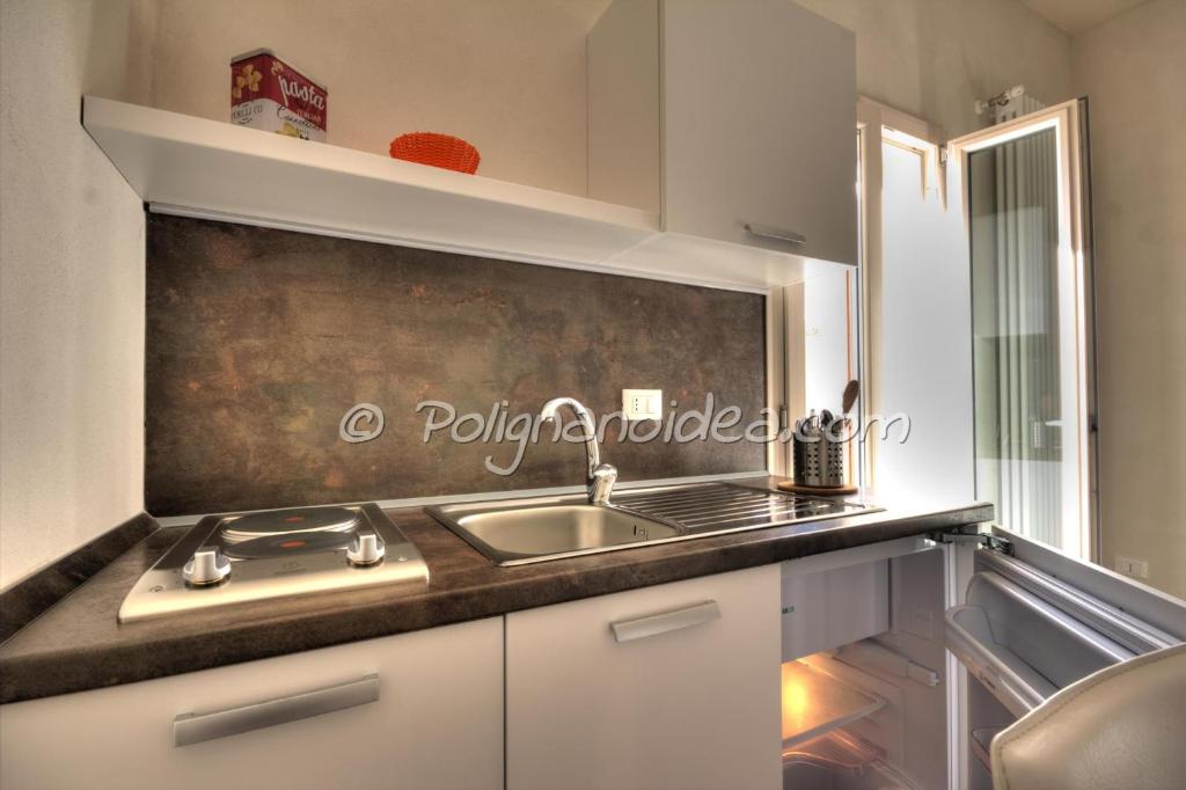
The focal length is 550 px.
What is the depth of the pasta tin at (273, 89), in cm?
97.3
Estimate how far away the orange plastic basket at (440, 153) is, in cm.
107.2
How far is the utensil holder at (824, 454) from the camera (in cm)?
152.7
